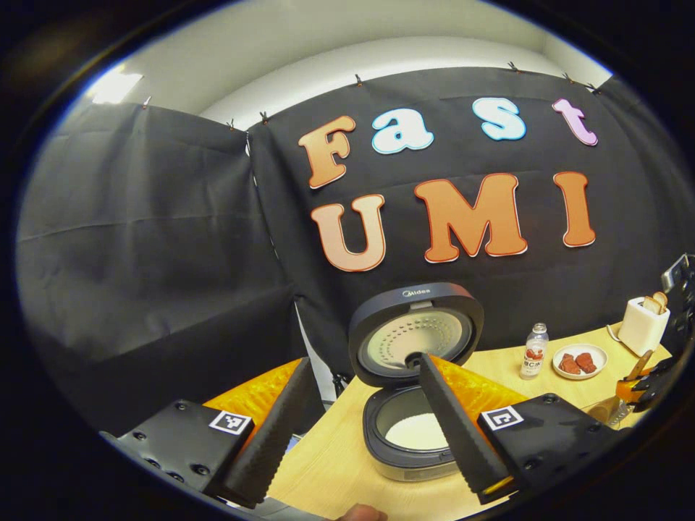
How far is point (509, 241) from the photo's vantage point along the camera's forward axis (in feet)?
1.986

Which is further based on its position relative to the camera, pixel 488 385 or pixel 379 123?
pixel 379 123

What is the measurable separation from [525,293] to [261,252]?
1078 mm

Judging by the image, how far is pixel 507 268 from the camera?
62.6cm

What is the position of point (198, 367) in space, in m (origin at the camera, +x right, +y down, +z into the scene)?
(-0.488, 0.387, 0.559)

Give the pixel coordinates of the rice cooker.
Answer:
(410,449)

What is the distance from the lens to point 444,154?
0.675 meters

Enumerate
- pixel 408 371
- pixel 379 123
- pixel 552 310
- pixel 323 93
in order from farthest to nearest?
pixel 323 93, pixel 379 123, pixel 552 310, pixel 408 371

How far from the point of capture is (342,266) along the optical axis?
97.5 cm

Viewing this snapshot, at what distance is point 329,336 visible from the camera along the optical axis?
3.709 ft

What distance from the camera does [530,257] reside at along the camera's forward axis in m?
0.577

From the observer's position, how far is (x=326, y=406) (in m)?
1.221

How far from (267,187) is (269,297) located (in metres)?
0.628

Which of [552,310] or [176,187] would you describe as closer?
[552,310]

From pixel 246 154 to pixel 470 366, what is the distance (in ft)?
4.952

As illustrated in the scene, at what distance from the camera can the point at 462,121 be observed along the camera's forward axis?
612mm

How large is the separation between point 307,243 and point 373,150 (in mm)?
569

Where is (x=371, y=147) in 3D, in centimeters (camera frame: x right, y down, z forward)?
(9.2, -51.3, 81.9)
